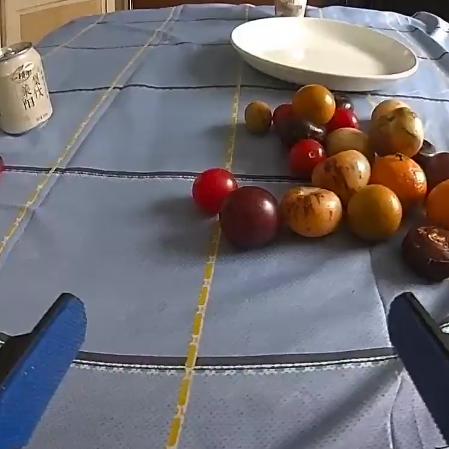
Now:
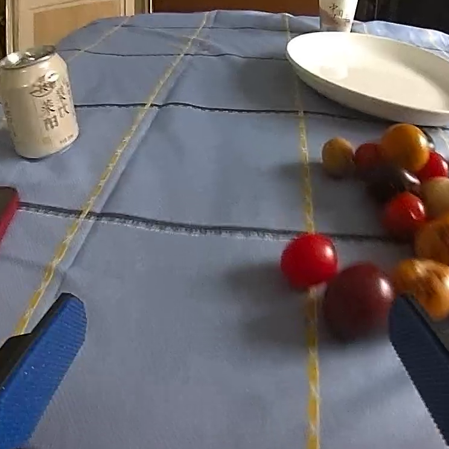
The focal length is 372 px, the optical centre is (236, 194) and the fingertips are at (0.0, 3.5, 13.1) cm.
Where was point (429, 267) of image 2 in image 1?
[313, 191]
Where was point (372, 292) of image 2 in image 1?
[255, 207]
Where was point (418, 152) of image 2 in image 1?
[324, 108]
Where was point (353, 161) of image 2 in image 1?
[271, 120]
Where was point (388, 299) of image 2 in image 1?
[270, 214]
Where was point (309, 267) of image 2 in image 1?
[212, 194]
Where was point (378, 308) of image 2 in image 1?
[261, 220]
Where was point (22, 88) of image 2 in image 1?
[5, 76]
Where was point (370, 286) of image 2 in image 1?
[253, 203]
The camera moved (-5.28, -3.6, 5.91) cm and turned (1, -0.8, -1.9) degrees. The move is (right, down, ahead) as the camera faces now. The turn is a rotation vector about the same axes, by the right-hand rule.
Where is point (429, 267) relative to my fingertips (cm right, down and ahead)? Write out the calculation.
Match in image 1: (313, 191)
Lens distortion: too large to triangulate
Estimated depth ~ 18.0 cm
Right of the camera ~ 10.6 cm
Down from the camera ~ 4.0 cm
Offset = (right, down, depth) - fingertips = (10.6, 4.0, 18.0) - (0.0, 3.5, 13.1) = (10.6, 0.5, 4.9) cm
Would the fingertips close on that exact spot? no
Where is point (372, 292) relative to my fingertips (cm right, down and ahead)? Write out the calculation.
Match in image 1: (255, 207)
Lens distortion: too large to triangulate
Estimated depth ~ 17.0 cm
Right of the camera ~ 6.7 cm
Down from the camera ~ 4.8 cm
Offset = (right, down, depth) - fingertips = (6.7, 4.8, 17.0) - (0.0, 3.5, 13.1) = (6.7, 1.3, 3.9) cm
Would the fingertips close on that exact spot? no
